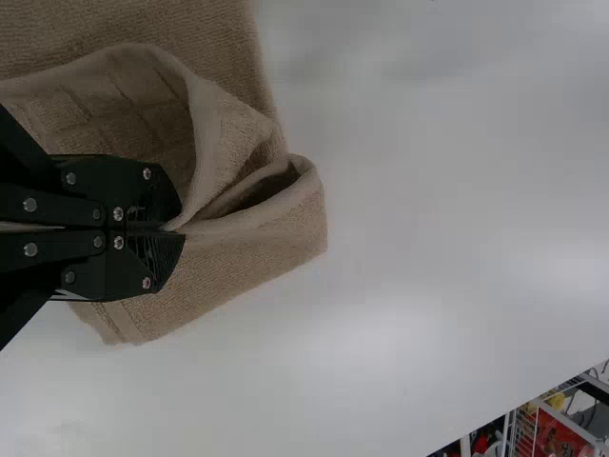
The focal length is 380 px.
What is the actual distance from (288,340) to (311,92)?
0.220 meters

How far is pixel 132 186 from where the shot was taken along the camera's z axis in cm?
15.6

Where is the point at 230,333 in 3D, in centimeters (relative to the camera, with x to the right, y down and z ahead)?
(-6.7, 9.2, 32.1)

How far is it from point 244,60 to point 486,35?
247 mm

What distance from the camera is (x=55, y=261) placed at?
12.3cm

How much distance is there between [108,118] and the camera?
25.1 cm

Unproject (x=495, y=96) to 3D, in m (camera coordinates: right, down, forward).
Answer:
(0.193, -0.135, 0.386)

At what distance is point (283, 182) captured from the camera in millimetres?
291

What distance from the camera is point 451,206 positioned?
393mm

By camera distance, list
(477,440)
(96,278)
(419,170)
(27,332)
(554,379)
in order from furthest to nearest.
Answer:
(477,440) > (554,379) > (419,170) > (27,332) > (96,278)

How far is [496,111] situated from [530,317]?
0.280 m

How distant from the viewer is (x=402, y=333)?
15.89 inches

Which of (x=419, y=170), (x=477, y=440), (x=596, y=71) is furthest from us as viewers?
(x=477, y=440)

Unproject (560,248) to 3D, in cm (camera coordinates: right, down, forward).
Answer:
(33.1, 2.9, 48.7)

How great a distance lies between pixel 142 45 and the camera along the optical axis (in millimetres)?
238

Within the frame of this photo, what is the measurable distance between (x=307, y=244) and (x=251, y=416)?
173 millimetres

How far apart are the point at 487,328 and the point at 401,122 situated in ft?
0.939

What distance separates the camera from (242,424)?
0.345 meters

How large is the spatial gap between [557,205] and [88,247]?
0.512 meters

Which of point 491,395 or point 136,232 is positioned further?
point 491,395

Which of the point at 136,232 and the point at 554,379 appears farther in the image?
the point at 554,379

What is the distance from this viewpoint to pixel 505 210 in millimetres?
429

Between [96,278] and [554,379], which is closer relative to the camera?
[96,278]
